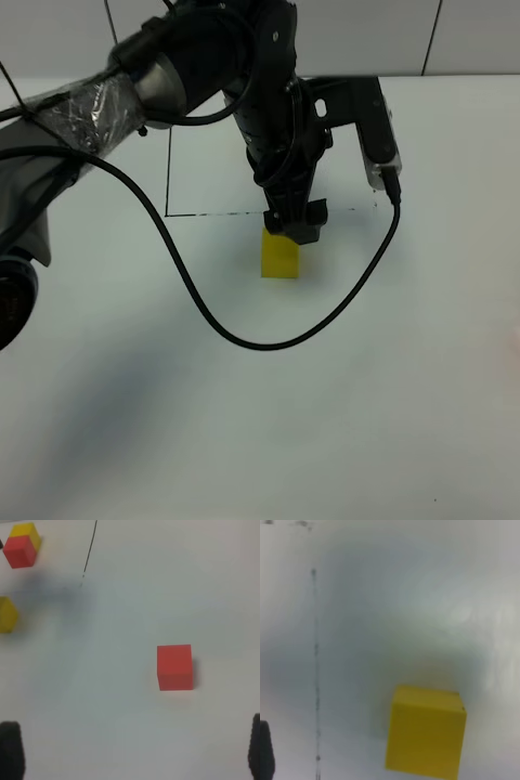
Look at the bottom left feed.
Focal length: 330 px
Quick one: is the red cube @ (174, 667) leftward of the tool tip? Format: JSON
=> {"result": false}
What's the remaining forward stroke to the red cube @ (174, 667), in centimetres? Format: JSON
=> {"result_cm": 23.6}
